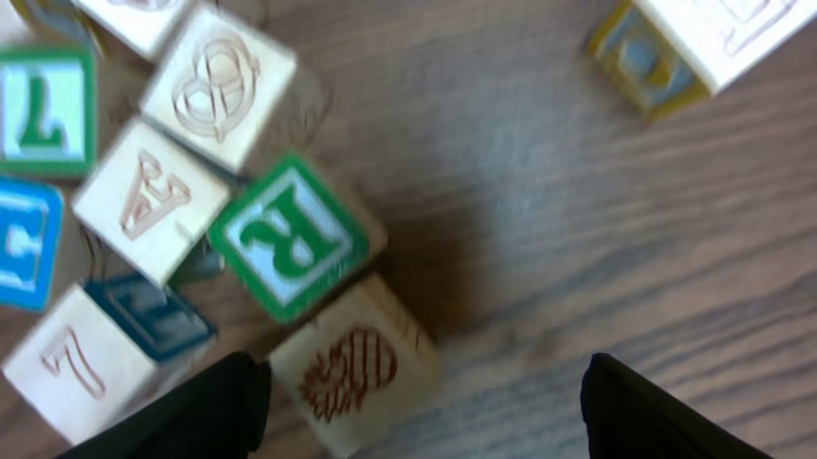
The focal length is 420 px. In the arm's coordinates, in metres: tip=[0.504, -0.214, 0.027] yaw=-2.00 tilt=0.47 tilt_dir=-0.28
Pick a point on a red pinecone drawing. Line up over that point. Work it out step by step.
Red pinecone drawing: pixel (351, 370)
Where the gripper would land: (405, 376)
Gap right in the picture ≈ -0.013 m
Gap up in the picture ≈ 0.002 m
Picture right, in the arm's axes = (cos(yaw), sin(yaw)) = (cos(-2.00), sin(-2.00)) = (-0.416, -0.909)
Picture up, in the arm's axes = (-sin(yaw), cos(yaw)) = (0.909, -0.416)
Move = gap right × picture right + gap up × picture up = -0.013 × (-0.416, -0.909) + 0.002 × (0.909, -0.416) = (0.007, 0.011) m
New position = tip + move = (0.504, -0.214) + (0.007, 0.011) = (0.511, -0.203) m
Distance to move = √(0.007² + 0.011²) = 0.013 m
Lined up before the move (within 0.02 m)? 0.013 < 0.02, so yes
